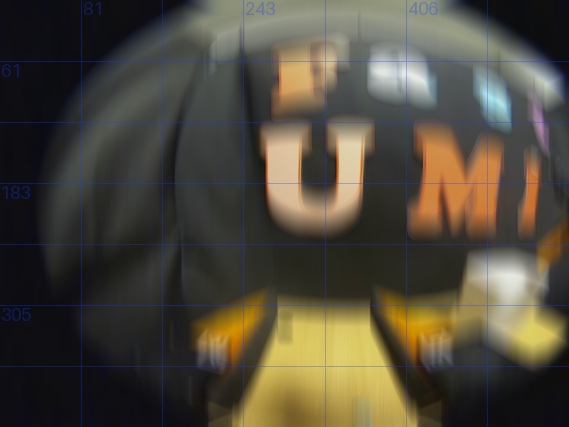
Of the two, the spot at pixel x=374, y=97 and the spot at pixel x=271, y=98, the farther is the spot at pixel x=271, y=98.
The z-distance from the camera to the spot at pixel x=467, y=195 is 38.7 centimeters.
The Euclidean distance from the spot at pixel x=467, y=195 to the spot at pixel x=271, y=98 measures 74.5 centimeters.
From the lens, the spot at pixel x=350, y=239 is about 54.0 centimeters away.
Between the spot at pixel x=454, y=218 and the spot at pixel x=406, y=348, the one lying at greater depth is the spot at pixel x=454, y=218.
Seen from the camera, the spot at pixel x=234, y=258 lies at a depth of 63.4 centimeters.
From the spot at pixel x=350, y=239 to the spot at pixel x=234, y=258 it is 39.1 centimeters.
